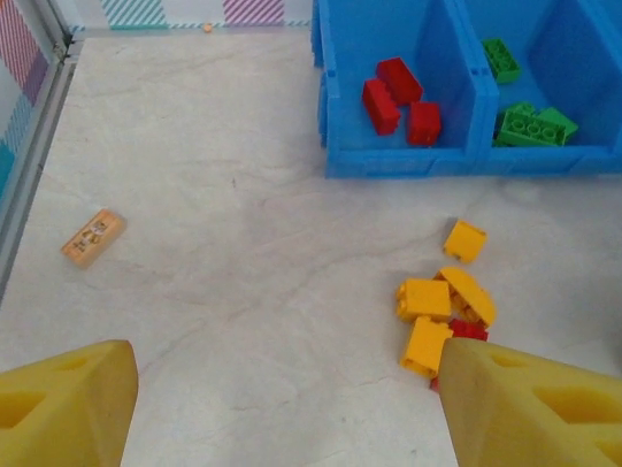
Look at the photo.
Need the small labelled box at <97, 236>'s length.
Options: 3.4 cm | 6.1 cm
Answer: 6.1 cm
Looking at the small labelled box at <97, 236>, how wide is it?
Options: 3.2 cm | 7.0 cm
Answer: 3.2 cm
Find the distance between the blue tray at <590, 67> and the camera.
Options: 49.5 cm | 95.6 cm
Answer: 49.5 cm
